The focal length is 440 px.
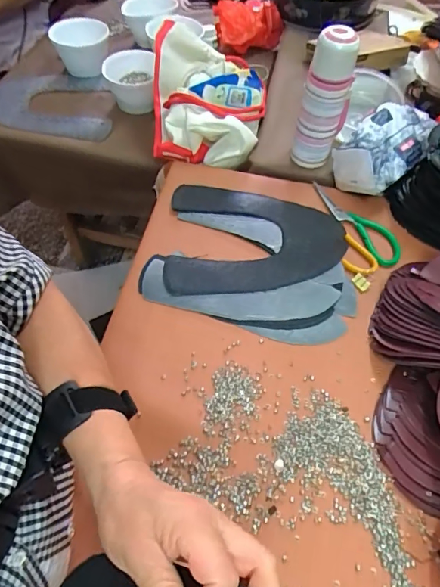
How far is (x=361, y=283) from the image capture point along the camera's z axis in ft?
2.08

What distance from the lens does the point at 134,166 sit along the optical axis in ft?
2.78

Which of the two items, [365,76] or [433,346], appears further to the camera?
[365,76]

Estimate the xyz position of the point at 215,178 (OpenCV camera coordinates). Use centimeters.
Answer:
(-0.7, -20.1, 76.9)

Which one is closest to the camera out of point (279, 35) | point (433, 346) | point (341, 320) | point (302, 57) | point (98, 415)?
point (98, 415)

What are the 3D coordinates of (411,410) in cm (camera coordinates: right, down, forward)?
(23.1, 14.1, 52.8)

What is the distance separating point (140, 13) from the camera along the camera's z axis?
0.97m

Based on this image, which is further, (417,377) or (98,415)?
(417,377)

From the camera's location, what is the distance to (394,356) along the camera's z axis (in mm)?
543

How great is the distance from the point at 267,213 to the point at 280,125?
31.3 cm

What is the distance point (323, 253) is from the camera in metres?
0.64

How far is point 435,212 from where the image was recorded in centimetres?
64.2

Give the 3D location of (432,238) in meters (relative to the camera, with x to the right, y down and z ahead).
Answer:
(0.322, -0.083, 0.663)

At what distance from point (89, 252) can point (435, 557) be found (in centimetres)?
133.7

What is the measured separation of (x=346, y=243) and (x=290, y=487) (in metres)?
0.35

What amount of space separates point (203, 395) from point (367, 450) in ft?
0.66

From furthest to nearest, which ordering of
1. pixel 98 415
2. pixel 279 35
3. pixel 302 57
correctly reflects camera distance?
pixel 279 35
pixel 302 57
pixel 98 415

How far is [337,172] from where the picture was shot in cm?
72.0

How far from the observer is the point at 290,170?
74.0 cm

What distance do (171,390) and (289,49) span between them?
32.55 inches

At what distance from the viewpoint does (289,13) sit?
100.8 cm

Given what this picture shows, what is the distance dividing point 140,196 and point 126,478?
0.68m

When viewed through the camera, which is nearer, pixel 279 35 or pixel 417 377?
pixel 417 377
